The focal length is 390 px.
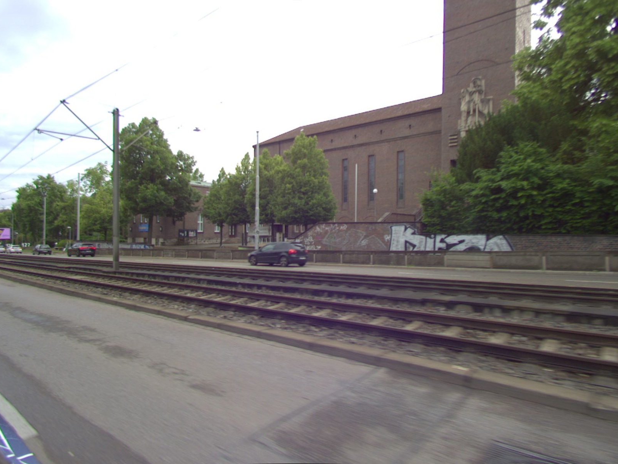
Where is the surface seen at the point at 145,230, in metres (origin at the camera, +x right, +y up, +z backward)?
(-23.68, 0.25, -55.22)

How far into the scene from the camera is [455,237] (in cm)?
2103

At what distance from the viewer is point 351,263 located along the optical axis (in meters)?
23.0

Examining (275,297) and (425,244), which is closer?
(275,297)

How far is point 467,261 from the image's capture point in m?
18.7

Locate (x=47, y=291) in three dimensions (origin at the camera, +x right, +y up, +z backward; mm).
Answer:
(-8581, -1885, -12435)

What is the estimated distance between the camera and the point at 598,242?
17136 millimetres

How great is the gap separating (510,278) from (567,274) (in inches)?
100

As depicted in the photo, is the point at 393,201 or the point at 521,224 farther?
the point at 393,201

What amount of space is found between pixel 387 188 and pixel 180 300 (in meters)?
44.7

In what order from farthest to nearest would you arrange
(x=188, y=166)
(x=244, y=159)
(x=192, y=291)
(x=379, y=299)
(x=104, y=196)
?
1. (x=104, y=196)
2. (x=188, y=166)
3. (x=244, y=159)
4. (x=192, y=291)
5. (x=379, y=299)

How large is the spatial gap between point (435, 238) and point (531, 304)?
14245mm

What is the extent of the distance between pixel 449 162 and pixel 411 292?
1484 inches

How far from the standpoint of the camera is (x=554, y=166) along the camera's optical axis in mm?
18338

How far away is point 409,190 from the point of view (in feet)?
166

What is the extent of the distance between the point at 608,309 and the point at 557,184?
12337 millimetres

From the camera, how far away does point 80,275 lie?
778 inches

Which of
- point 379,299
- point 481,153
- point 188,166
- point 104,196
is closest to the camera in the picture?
point 379,299

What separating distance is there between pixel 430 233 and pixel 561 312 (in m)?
15.8

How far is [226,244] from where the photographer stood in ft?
194

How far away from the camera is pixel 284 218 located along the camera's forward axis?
1443 inches

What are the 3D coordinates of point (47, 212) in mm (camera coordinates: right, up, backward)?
(-52880, 3855, -76525)
